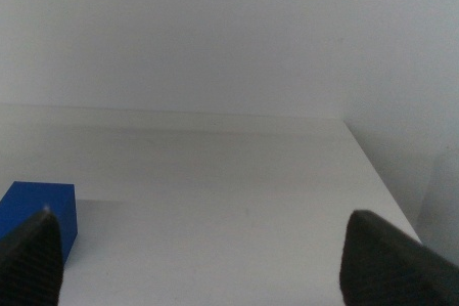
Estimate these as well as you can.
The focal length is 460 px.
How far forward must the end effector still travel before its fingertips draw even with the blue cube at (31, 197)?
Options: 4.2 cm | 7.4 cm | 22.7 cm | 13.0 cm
22.7 cm
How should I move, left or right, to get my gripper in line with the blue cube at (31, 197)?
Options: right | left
left
